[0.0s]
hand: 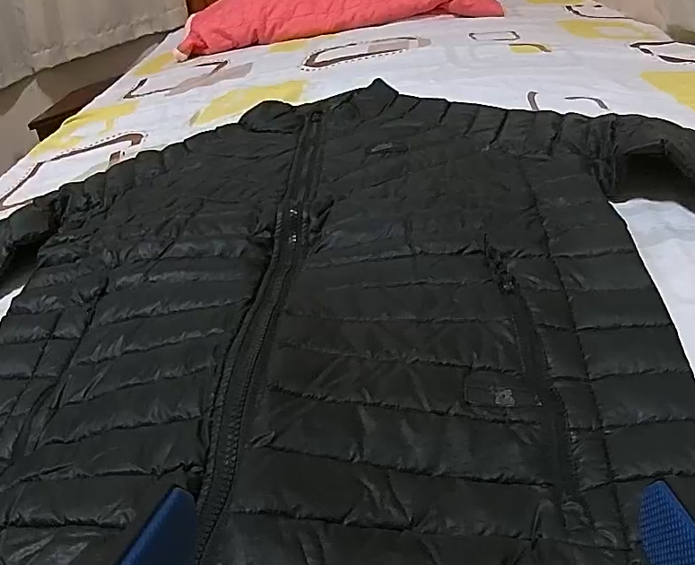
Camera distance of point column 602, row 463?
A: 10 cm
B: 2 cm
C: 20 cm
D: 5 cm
C
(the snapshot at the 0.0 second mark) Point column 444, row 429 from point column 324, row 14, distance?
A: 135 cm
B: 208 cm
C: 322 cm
A
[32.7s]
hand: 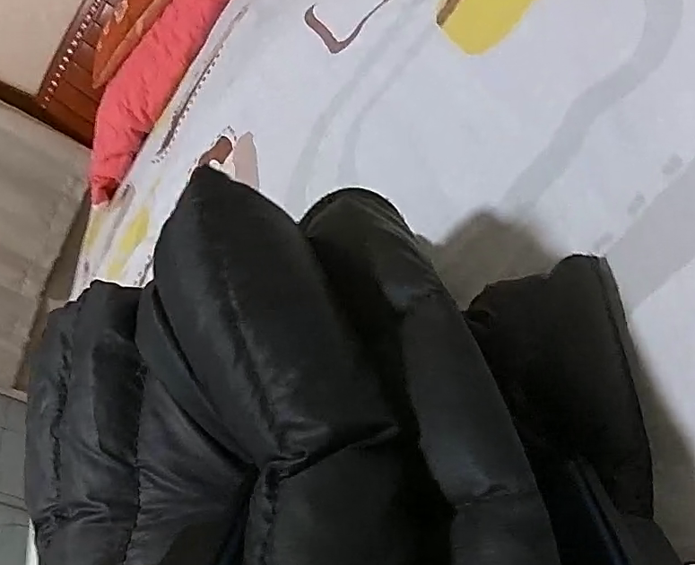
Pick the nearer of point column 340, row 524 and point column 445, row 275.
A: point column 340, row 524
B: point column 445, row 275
A
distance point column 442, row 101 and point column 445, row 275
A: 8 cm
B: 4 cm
A
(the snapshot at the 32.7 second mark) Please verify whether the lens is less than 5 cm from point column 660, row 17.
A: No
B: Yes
A
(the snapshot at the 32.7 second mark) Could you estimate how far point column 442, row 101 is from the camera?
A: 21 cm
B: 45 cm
A
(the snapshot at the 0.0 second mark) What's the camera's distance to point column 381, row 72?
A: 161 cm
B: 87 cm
B
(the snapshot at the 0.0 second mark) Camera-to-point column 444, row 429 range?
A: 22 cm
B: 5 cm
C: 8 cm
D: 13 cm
A
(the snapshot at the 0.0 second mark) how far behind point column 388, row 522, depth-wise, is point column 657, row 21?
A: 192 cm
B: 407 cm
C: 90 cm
C
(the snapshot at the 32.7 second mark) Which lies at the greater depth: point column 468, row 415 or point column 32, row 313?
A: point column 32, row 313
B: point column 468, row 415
A
